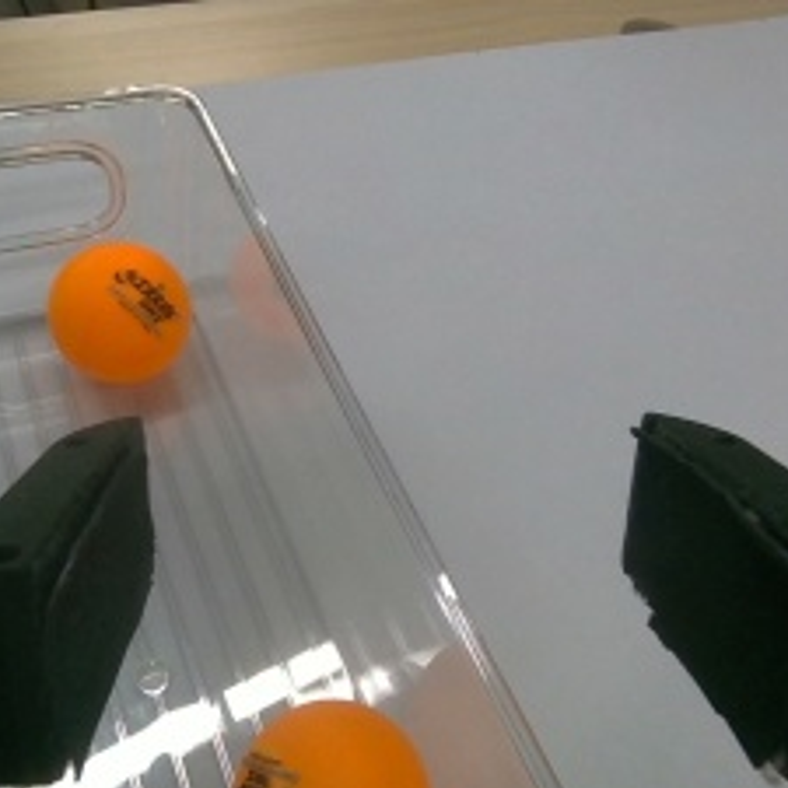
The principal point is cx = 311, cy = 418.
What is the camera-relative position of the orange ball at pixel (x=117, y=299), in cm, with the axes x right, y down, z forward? (-5.2, -3.2, 20.2)
